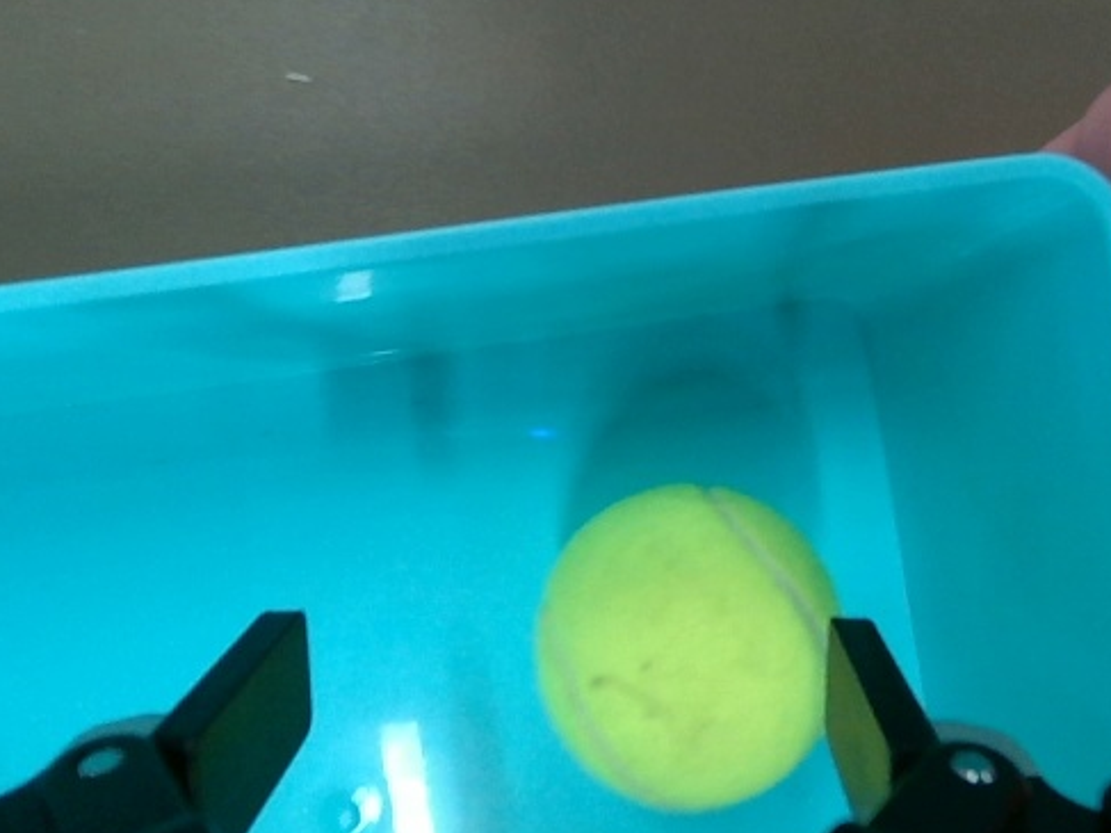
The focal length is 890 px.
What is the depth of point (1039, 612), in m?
0.17
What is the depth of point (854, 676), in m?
0.13
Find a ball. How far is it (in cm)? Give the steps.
Pixel: (687, 647)
Endpoints: (665, 808), (702, 486)
Apparent size = √((702 - 665)² + (808 - 486)²) = 324 px
Real size ≈ 6.2 cm
Depth = focal length × real size / apparent size = 890 × 6.2 / 324 = 17.0 cm
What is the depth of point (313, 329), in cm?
17.4
